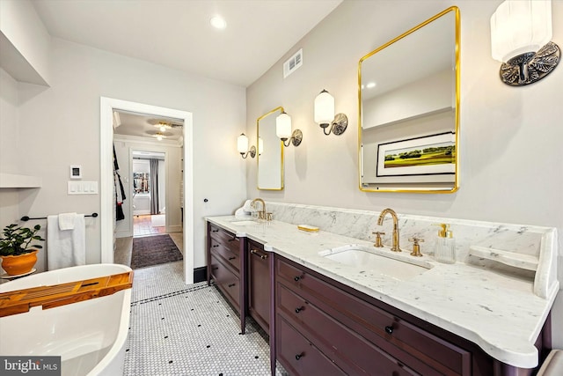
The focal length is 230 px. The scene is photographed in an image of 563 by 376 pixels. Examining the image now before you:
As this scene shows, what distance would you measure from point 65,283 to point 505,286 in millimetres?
2726

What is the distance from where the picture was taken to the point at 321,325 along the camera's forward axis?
1109 mm

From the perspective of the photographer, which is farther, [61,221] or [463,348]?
[61,221]

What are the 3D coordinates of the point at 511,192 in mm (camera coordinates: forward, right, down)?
(1008, 1023, 20)

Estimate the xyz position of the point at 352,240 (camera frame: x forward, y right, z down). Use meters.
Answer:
(1.58, 0.49, 0.37)

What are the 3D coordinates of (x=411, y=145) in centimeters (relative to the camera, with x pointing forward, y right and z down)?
(137, 79, -26)

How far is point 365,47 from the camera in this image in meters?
1.65

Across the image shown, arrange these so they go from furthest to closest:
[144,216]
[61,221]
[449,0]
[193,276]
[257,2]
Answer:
[144,216] > [193,276] > [61,221] > [257,2] > [449,0]

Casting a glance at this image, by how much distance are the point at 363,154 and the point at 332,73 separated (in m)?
0.81

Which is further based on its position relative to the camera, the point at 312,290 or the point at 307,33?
the point at 307,33

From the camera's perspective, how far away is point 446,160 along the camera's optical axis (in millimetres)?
1207

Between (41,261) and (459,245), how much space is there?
11.1 ft

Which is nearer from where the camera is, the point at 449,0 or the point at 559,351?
the point at 559,351

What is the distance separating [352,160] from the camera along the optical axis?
175 centimetres

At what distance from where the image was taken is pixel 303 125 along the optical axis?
7.41 ft

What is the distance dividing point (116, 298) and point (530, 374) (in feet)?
7.02

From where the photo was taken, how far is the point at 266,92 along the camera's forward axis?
2885 millimetres

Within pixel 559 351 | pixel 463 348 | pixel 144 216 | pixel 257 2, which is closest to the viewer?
pixel 463 348

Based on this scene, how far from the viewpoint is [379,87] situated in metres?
1.55

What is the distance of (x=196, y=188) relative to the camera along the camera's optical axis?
297 cm

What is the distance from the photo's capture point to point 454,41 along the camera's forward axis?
3.87ft

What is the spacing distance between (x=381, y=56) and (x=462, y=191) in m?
1.01

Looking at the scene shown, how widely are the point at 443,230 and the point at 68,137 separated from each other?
3.25 m
